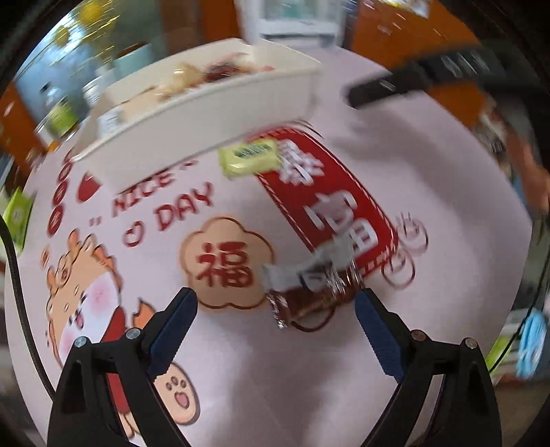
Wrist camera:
How far away does the spot at (333, 279) sit from the point where this was shot?
Answer:
roughly 159mm
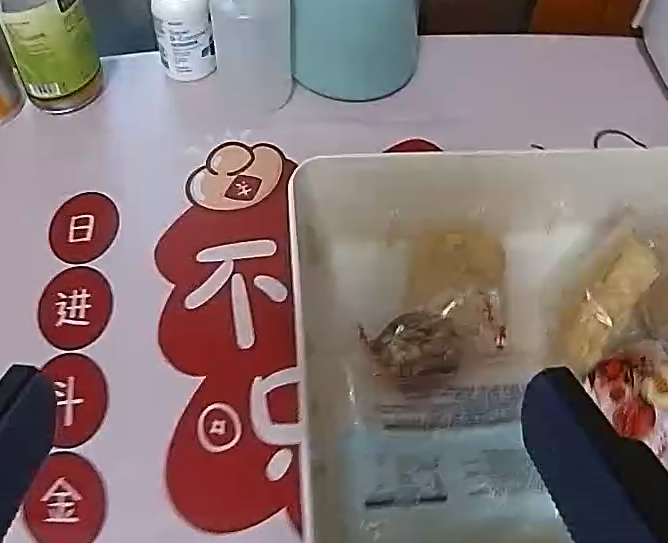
How far away does the spot at (133, 183) sit from the point where this was shot?
Answer:
roughly 450mm
